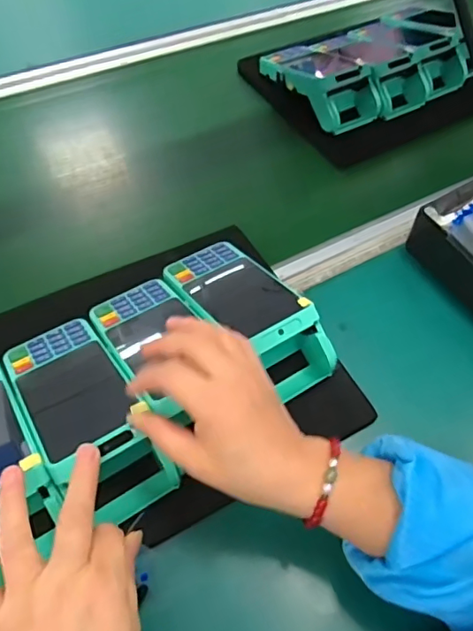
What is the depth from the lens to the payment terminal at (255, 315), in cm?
44.8
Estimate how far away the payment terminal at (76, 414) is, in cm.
39.4
